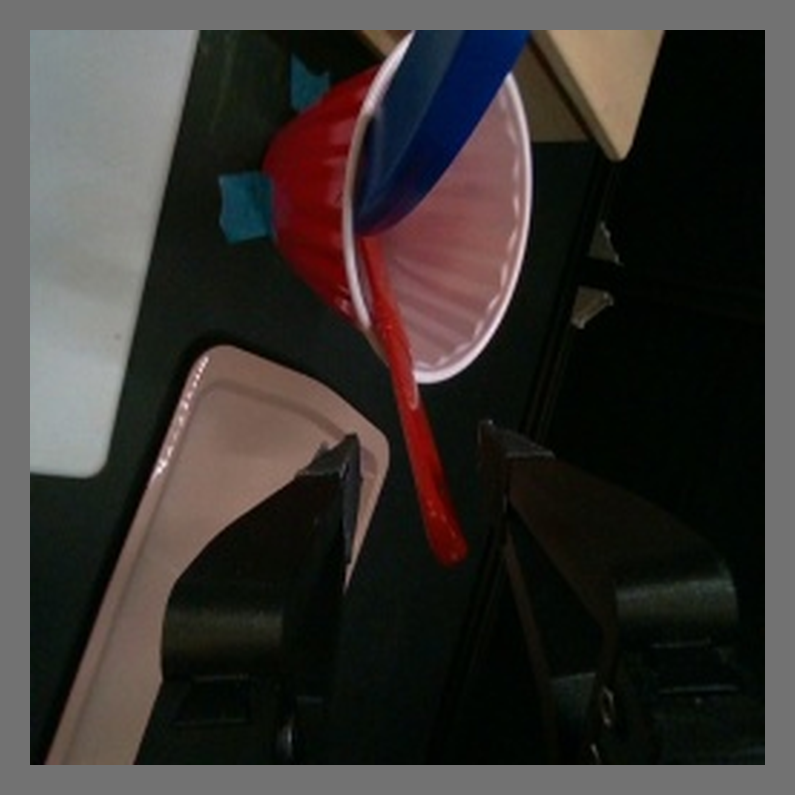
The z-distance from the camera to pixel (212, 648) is 0.069 m.
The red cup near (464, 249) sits 0.218 m from the camera.
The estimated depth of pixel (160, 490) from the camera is 0.221 m.
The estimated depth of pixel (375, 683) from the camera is 0.362 m.
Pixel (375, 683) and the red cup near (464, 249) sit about 0.274 m from each other.
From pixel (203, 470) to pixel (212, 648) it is 0.182 m.
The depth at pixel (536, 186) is 0.380 m.
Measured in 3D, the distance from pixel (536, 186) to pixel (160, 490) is 0.330 m.
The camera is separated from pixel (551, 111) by 0.244 m.
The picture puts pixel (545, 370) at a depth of 0.440 m.
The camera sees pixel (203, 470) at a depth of 0.235 m.
